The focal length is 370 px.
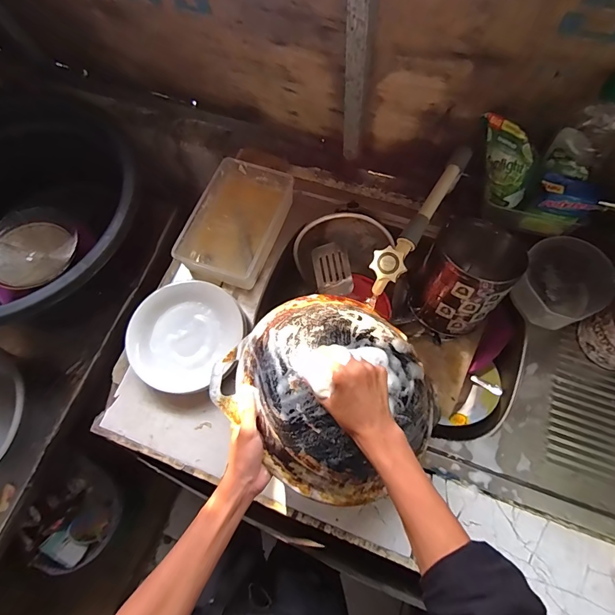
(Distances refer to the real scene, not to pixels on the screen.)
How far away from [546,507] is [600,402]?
194mm

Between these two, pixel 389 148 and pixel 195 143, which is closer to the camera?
pixel 389 148

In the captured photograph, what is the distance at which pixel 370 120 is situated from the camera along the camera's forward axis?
2.222 ft

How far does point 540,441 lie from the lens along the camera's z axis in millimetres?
603

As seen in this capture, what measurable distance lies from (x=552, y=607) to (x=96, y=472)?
1083 mm

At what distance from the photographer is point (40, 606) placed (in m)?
1.019

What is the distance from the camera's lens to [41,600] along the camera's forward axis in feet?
3.358

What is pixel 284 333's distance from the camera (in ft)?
1.723

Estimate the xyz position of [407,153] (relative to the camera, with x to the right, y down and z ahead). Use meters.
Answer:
(0.195, -0.300, 0.734)

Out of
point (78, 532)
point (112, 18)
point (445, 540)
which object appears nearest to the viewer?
point (445, 540)

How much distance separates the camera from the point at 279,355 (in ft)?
1.646

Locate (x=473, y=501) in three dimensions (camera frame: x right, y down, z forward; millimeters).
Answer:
(246, 288, 558)

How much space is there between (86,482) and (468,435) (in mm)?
1009

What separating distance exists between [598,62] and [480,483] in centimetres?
59.3

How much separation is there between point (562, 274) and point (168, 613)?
0.762 meters

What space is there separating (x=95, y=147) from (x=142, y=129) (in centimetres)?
11.5

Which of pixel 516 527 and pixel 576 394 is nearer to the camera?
pixel 516 527

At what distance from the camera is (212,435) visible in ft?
2.011

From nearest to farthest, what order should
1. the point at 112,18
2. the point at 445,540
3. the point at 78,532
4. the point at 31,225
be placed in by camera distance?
the point at 445,540 → the point at 112,18 → the point at 31,225 → the point at 78,532

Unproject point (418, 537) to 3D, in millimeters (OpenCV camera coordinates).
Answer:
(106, 220, 360)

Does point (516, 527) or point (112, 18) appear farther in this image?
point (112, 18)

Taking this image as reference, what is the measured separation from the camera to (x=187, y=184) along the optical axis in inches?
37.53

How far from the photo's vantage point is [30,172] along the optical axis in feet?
2.717
